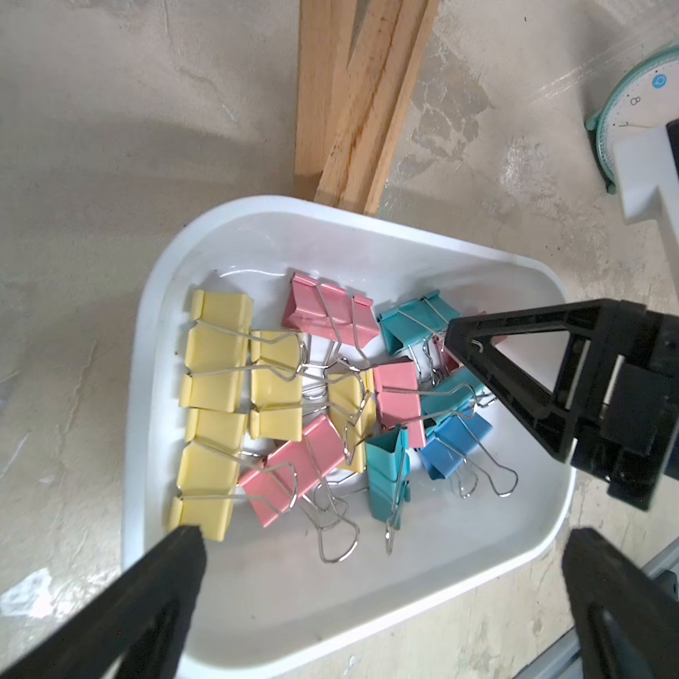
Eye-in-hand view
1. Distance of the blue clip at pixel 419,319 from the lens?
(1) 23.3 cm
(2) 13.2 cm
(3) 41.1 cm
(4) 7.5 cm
(1) 23.3 cm
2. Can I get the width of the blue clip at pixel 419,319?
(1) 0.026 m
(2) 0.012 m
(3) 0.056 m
(1) 0.026 m
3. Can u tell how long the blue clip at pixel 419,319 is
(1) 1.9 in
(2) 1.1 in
(1) 1.9 in
